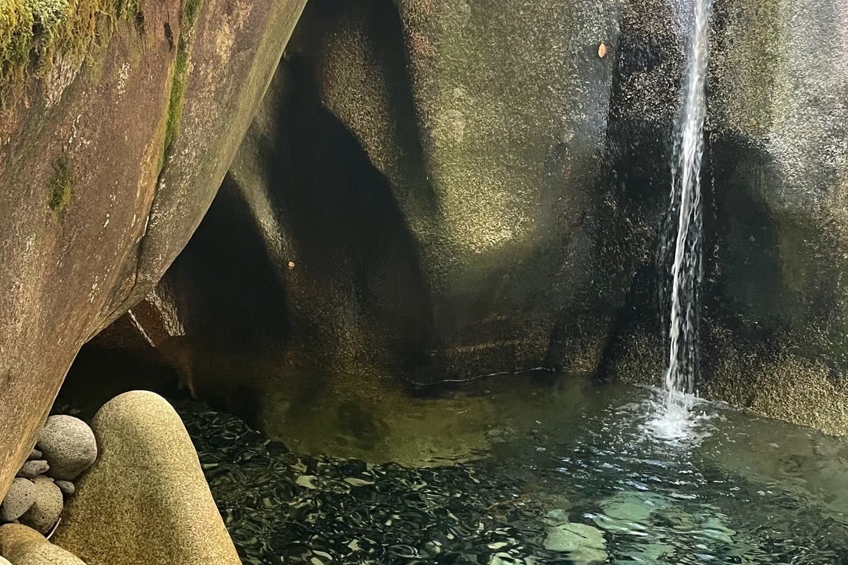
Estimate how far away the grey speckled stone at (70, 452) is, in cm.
406.2
